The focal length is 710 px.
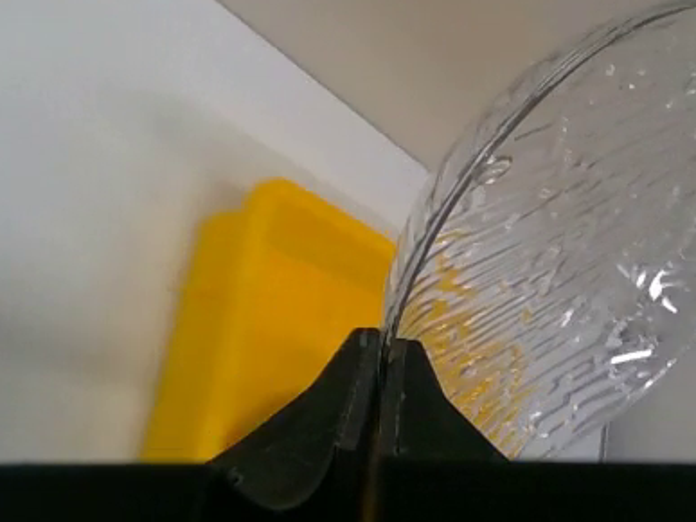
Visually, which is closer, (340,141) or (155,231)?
(155,231)

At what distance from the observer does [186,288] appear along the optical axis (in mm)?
385

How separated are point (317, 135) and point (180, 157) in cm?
11.1

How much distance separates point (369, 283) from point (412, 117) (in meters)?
0.120

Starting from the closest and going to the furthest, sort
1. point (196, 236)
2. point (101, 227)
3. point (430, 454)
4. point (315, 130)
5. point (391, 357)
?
point (430, 454) < point (391, 357) < point (101, 227) < point (196, 236) < point (315, 130)

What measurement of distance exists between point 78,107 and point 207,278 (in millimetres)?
101

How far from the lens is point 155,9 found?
382 millimetres

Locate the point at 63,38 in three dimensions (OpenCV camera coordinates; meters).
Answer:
(-0.132, -0.104, 0.344)

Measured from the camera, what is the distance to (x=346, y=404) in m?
0.101

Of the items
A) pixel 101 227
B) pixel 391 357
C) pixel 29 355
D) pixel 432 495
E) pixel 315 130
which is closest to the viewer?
pixel 432 495

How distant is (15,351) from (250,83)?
0.202 meters

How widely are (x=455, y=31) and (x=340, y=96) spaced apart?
11.7 cm

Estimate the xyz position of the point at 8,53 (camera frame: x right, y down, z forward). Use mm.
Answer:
(-148, -91, 324)

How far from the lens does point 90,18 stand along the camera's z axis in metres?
0.355

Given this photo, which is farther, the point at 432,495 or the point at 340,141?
the point at 340,141

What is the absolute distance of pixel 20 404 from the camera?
0.323 meters

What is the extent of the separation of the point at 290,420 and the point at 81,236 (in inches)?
11.02

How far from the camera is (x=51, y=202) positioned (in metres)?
0.337

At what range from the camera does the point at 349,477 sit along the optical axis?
77 mm

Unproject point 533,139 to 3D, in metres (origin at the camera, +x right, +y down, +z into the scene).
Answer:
(0.043, -0.028, 0.161)

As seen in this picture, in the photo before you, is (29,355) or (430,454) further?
(29,355)

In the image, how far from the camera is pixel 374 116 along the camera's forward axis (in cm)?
50.2

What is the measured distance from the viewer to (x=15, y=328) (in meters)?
0.323
